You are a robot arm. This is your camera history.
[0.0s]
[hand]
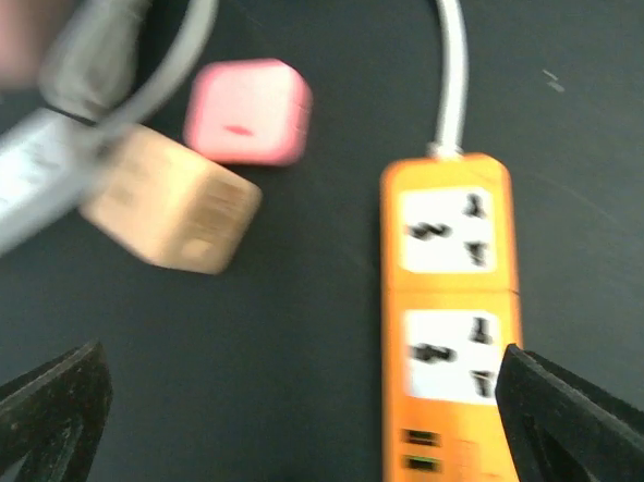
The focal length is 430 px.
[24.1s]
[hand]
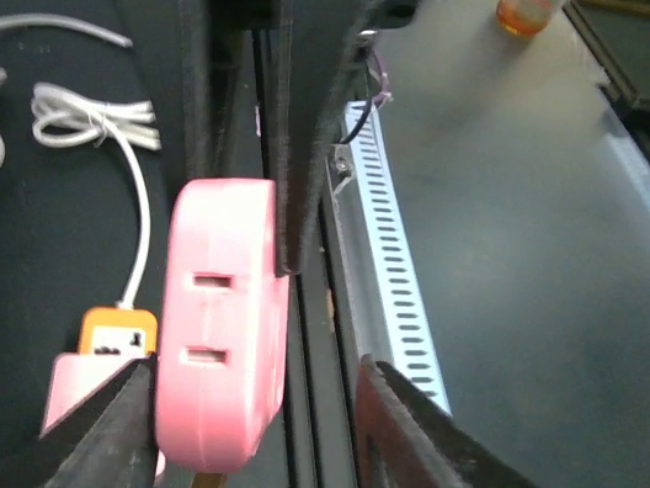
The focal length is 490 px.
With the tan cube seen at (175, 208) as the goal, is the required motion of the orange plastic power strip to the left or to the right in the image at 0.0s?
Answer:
left
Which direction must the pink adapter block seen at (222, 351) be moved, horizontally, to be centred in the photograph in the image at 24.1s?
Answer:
right
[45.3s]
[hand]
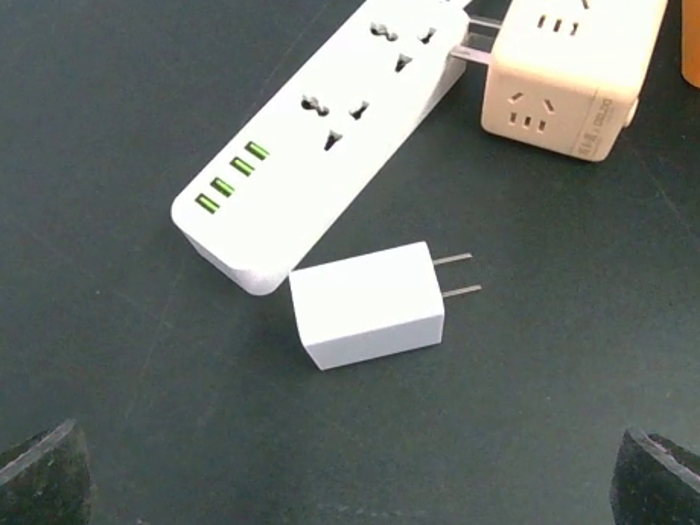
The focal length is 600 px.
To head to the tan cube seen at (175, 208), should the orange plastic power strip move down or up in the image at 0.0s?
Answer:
up
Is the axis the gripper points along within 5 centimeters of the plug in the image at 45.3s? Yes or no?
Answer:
yes
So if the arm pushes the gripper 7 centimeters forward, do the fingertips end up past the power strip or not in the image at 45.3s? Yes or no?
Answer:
no
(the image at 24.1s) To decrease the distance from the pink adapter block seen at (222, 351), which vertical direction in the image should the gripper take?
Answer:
up
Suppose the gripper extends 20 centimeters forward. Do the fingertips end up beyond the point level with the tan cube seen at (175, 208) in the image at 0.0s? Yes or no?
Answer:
yes
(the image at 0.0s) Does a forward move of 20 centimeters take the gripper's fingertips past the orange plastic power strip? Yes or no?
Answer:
yes
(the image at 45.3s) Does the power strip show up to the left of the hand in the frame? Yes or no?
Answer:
yes
